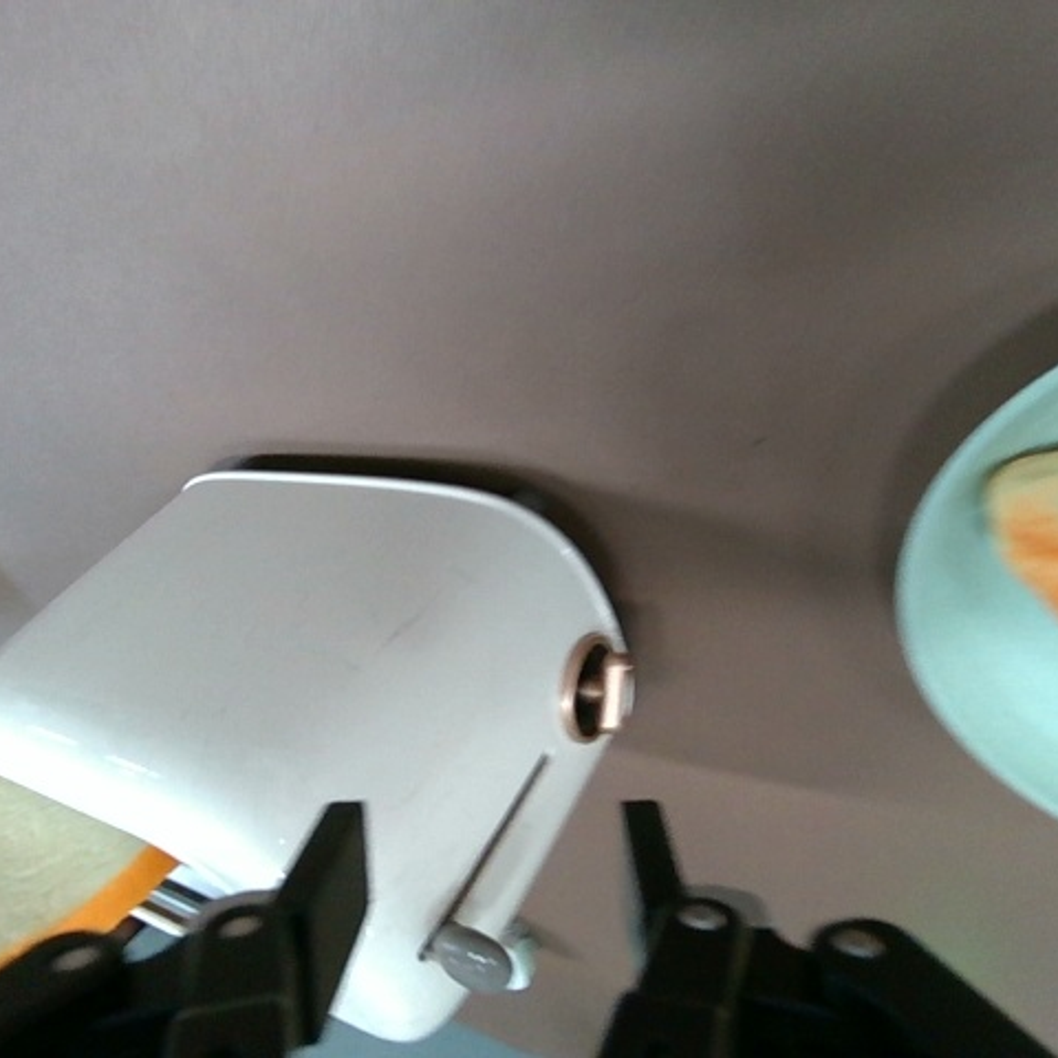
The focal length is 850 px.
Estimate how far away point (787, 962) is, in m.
0.105
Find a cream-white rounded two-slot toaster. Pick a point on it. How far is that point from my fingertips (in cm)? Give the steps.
Where the fingertips would meet: at (498, 822), depth ≈ 15.5 cm
Cream-white rounded two-slot toaster: at (300, 644), depth ≈ 26.9 cm
Ahead = object depth - fingertip depth = 26.9 - 15.5 = 11.4 cm
Right of the fingertips ≈ -7.0 cm
Down from the fingertips ≈ -1.7 cm
Distance = √(ahead² + right² + down²) = √(11.4² + (-7.0)² + (-1.7)²) = 13.5 cm
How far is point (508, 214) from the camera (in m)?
0.255
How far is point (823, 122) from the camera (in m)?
0.200
